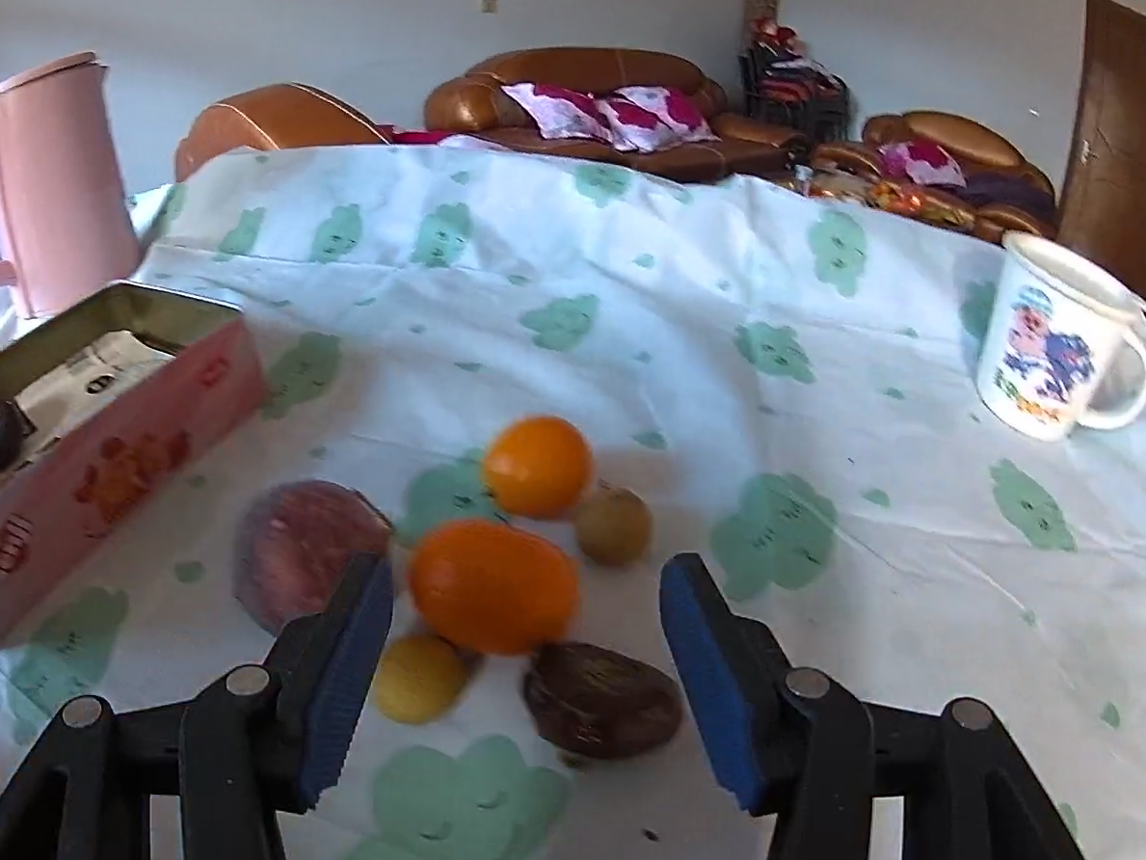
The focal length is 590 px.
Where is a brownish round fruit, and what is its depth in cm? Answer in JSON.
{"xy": [614, 524], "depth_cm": 18.9}
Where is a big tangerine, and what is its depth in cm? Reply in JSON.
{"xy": [492, 585], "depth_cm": 14.8}
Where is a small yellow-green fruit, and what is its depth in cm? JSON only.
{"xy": [421, 677], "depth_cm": 14.3}
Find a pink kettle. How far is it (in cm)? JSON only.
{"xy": [68, 185], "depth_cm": 35.7}
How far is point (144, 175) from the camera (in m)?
1.906
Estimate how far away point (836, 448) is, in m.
0.245
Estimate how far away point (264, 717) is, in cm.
6.6
